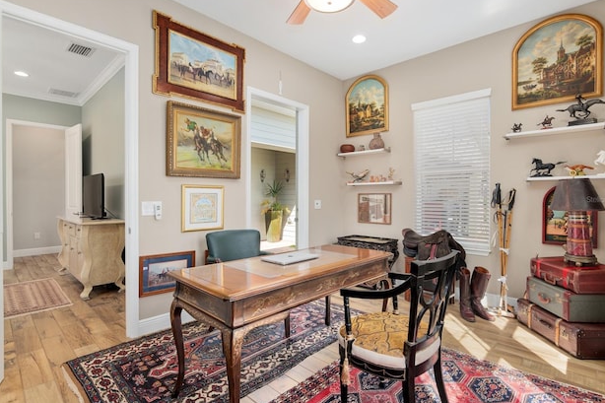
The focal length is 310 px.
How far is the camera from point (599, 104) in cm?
290

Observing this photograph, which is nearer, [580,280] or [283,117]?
[580,280]

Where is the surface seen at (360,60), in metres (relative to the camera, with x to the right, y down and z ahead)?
(0.80, -1.94, 4.22)

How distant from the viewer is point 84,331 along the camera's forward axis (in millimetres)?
2938

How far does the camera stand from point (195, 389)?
2.02 metres

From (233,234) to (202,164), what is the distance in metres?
0.81

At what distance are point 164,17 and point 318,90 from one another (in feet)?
7.37

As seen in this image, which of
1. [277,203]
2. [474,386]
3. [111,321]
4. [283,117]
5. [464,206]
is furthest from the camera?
[277,203]

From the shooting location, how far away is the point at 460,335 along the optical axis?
2.82 m

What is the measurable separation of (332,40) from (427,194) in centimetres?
229

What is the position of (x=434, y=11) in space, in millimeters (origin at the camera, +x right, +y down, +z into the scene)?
(1333, -1927, 3086)

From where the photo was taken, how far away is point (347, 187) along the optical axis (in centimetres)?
492

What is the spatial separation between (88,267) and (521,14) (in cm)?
574

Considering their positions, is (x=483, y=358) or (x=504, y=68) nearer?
(x=483, y=358)

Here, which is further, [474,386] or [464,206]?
[464,206]

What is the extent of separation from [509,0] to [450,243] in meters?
2.49

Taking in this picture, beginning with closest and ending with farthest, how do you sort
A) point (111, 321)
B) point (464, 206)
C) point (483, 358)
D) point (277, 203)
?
point (483, 358)
point (111, 321)
point (464, 206)
point (277, 203)

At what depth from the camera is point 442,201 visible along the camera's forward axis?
3926 millimetres

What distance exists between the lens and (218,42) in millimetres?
3328

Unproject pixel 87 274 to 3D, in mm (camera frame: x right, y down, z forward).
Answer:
(-2704, 915, 3912)

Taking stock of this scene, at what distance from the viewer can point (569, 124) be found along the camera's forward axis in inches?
116

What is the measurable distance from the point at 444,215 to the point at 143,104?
3610mm

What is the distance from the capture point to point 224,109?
11.2 feet
